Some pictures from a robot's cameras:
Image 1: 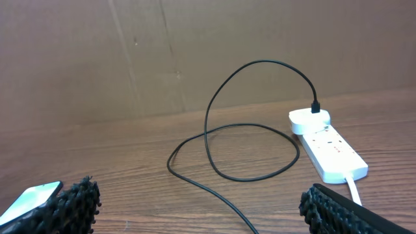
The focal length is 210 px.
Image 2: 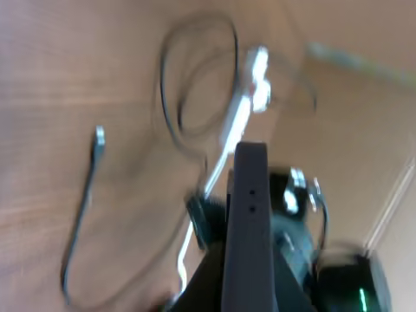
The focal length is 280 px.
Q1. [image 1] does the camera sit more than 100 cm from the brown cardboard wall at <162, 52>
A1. Nope

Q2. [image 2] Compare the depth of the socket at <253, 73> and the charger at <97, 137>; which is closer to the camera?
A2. The charger

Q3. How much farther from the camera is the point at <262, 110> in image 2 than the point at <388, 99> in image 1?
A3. 26.7 cm

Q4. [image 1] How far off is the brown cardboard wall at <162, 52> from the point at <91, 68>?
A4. 23.6 cm

